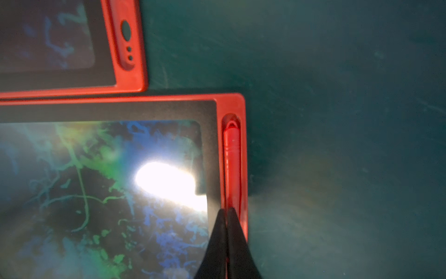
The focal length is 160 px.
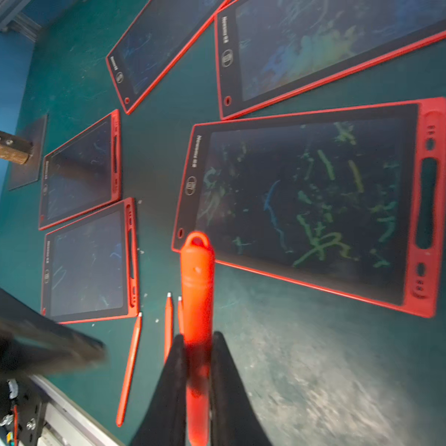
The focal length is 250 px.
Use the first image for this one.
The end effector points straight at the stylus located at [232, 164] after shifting zero centimetres to the right and four centimetres up.
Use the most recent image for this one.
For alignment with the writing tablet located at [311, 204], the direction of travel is right.
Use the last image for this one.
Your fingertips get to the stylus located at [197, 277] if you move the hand zero centimetres to the right, three centimetres up and zero centimetres forward.
